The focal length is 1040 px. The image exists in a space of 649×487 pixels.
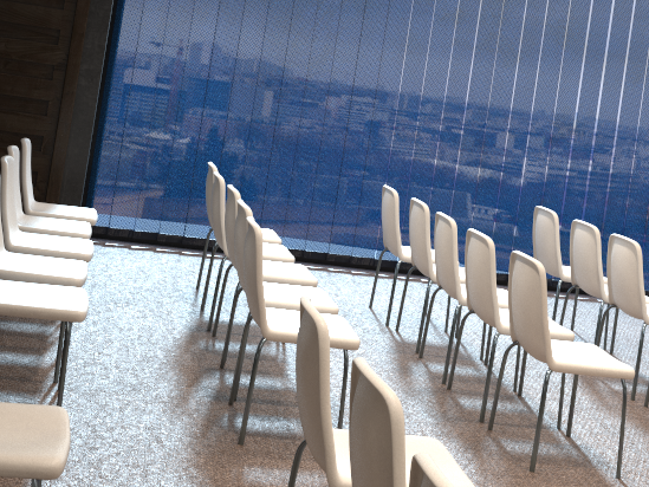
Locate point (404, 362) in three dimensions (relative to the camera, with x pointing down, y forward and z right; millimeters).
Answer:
(674, 6275, 469)

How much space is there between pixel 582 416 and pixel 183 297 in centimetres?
270

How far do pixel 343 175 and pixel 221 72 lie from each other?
1356mm

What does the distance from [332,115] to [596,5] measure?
2.58m

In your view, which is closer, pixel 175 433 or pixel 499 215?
pixel 175 433

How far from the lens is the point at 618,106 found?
9.27 meters

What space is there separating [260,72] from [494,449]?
14.7 feet

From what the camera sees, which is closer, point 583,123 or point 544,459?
point 544,459

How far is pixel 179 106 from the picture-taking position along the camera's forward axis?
27.8 feet

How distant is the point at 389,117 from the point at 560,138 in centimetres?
158

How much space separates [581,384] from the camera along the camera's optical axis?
6.39m

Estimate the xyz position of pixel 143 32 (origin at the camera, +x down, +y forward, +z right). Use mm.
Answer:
(-1708, 8315, -1482)

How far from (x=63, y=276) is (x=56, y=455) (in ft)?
7.13

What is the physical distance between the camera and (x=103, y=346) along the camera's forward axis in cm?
563

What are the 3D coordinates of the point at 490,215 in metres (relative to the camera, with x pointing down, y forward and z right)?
(-0.25, 9.19, 1.45)

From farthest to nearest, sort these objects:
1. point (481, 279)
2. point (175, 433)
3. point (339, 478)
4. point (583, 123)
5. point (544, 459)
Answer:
1. point (583, 123)
2. point (481, 279)
3. point (544, 459)
4. point (175, 433)
5. point (339, 478)

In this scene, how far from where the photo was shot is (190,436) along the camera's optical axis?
454cm

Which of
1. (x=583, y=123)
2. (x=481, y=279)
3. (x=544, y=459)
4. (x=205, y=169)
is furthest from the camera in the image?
(x=583, y=123)

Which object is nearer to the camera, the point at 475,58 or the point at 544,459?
the point at 544,459

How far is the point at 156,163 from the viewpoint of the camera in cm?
854

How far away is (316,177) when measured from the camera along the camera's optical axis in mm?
8810

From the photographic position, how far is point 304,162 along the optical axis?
8.78m

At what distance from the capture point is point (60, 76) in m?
8.07
